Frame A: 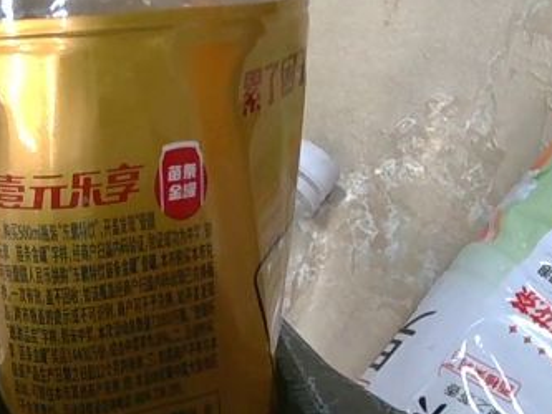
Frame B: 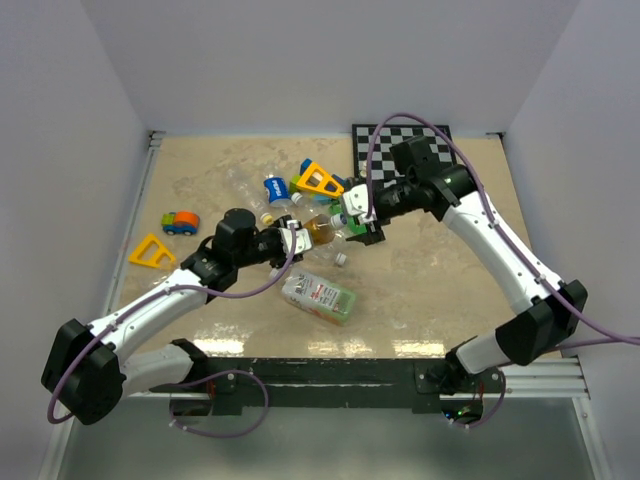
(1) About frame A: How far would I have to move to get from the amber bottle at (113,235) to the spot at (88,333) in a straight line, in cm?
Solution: 1.3 centimetres
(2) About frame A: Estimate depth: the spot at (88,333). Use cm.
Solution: 7.9 centimetres
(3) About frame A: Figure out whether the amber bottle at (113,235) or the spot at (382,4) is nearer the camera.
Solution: the amber bottle at (113,235)
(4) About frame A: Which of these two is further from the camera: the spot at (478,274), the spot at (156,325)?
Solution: the spot at (478,274)
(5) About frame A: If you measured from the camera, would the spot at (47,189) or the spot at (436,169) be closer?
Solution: the spot at (47,189)
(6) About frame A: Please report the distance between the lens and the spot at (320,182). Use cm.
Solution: 29.9 centimetres
